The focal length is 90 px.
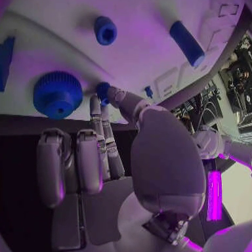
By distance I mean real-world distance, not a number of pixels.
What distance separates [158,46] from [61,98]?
4.58 inches

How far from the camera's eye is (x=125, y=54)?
0.083m

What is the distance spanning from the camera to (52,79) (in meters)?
0.063

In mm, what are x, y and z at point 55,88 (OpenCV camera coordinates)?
(-69, -30, 68)

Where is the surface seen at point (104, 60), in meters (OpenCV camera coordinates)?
(-0.021, -0.051, 0.076)

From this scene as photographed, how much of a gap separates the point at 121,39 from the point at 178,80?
0.191 meters

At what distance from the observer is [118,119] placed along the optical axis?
11.24 inches

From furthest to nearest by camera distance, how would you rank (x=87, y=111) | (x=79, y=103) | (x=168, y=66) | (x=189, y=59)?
(x=87, y=111)
(x=168, y=66)
(x=79, y=103)
(x=189, y=59)

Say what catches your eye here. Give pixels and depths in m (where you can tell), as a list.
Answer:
- blue block [0,62]
- small blue peg [103,90]: 0.113 m
- hollow blue cylinder [105,31]: 0.039 m
- blue gear [58,92]: 0.071 m
- blue rod [186,43]: 0.052 m

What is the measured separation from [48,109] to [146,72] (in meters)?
0.140

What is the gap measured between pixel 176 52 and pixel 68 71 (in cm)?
14.7

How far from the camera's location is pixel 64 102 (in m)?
0.079

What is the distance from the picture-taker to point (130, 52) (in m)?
0.083

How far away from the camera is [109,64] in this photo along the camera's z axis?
8.3 centimetres

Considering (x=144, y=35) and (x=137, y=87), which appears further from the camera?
(x=137, y=87)

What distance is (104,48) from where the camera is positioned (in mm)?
64

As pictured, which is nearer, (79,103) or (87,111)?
(79,103)

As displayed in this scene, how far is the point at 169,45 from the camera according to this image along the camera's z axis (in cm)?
8.6
